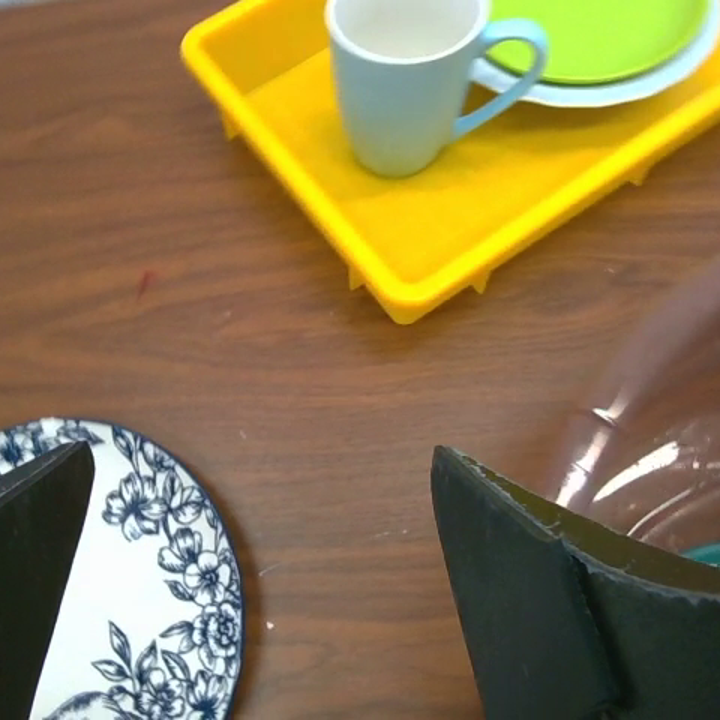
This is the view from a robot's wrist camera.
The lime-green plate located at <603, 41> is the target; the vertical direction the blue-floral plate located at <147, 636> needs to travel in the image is up.
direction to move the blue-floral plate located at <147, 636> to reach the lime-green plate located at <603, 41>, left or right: right
